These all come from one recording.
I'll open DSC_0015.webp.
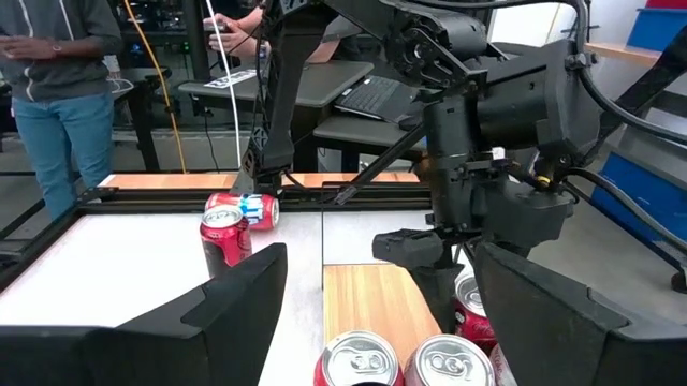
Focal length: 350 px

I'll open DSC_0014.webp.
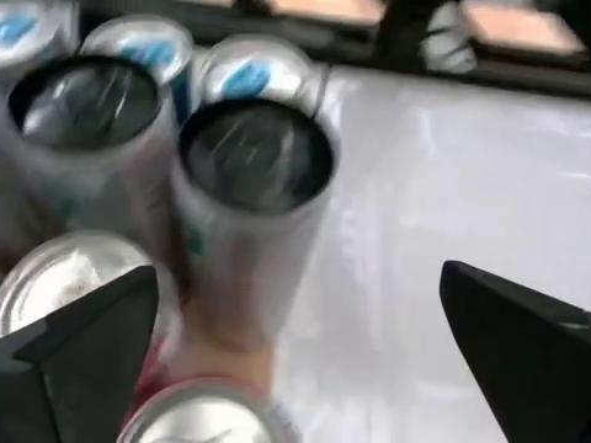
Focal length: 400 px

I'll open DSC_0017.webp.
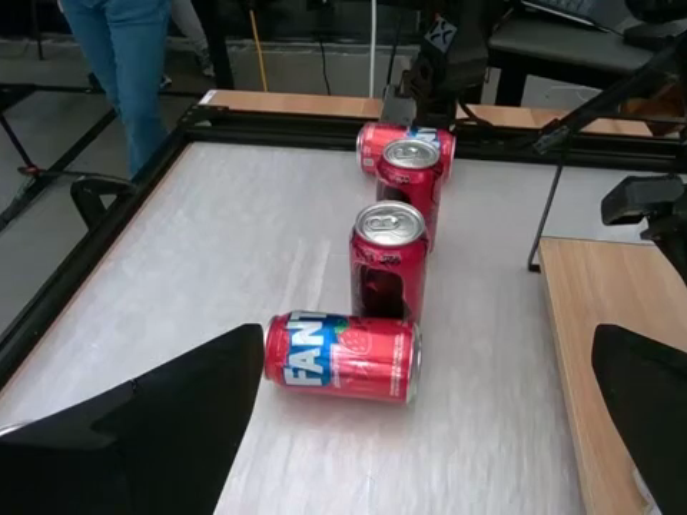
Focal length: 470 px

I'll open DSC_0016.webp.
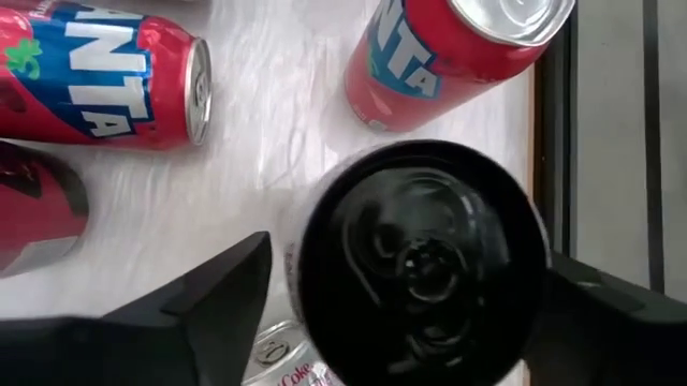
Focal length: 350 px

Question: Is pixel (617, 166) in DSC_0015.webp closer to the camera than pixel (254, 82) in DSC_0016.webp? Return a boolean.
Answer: false

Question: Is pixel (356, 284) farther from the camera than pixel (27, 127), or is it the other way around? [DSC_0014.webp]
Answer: pixel (356, 284)

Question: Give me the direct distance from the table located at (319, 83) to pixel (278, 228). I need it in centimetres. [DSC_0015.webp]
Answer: 60.6 cm

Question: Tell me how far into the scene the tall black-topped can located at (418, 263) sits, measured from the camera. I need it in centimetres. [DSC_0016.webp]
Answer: 7.6 cm

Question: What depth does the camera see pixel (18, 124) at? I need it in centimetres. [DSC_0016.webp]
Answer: 14.5 cm

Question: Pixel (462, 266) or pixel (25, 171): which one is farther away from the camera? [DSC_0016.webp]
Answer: pixel (25, 171)

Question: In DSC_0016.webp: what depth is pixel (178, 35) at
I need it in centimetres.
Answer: 15.7 cm

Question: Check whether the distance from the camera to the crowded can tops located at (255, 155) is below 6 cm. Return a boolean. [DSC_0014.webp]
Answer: false

